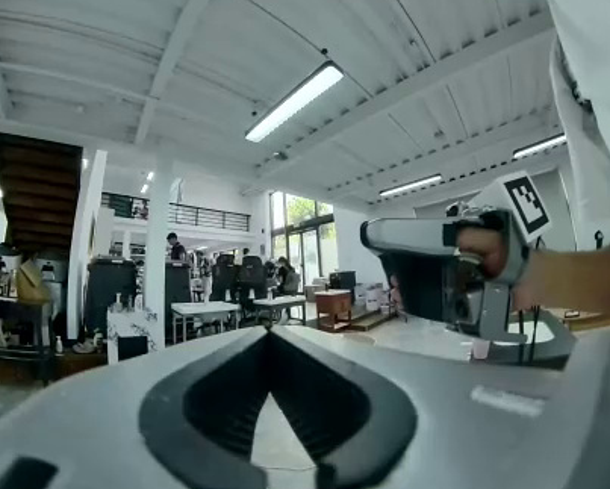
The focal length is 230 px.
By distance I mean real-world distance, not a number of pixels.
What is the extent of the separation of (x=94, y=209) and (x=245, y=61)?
11.008ft

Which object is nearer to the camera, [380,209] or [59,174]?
[59,174]

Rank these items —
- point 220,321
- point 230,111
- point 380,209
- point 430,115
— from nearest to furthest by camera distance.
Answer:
point 230,111 → point 430,115 → point 220,321 → point 380,209

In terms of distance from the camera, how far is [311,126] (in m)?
2.632

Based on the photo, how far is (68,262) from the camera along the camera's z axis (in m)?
2.098

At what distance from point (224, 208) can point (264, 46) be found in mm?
4642

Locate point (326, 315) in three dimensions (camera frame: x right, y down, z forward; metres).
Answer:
(0.428, 1.376, 4.434)

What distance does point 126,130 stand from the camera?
78.94 inches

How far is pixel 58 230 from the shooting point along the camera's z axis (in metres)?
2.387

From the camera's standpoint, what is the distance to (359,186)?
4.491 meters

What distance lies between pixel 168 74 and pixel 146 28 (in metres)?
0.425

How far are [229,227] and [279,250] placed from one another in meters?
1.450

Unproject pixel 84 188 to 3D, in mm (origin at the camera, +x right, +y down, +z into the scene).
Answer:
(-2568, -608, 1847)

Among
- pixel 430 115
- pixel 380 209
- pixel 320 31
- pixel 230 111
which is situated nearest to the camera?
pixel 320 31

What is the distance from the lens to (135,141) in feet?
6.752

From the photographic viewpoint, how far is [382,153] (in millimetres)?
3473

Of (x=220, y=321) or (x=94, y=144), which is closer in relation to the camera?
(x=94, y=144)

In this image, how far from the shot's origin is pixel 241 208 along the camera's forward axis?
5.889 m

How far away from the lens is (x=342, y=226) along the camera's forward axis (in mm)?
6018

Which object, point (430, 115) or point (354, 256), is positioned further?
point (354, 256)

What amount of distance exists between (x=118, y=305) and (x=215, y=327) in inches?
58.23

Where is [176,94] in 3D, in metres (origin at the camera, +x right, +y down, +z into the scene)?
(-1.233, -1.493, 1.727)

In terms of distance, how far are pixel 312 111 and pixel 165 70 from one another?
160.3 cm
